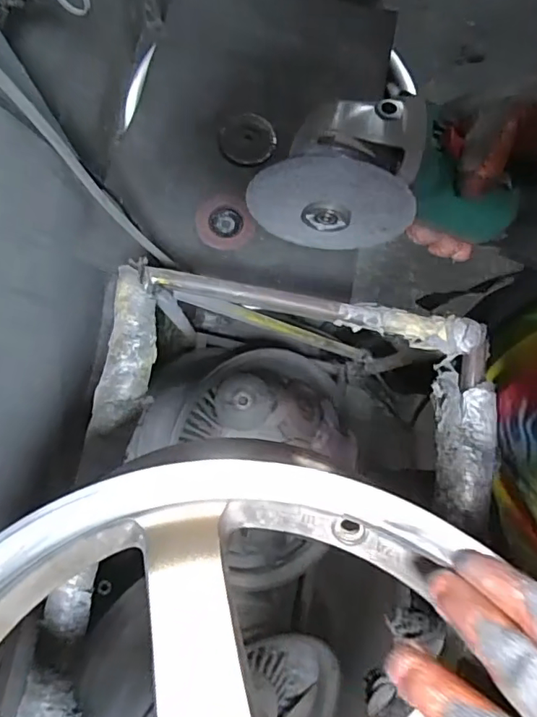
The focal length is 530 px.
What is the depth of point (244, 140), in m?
0.883
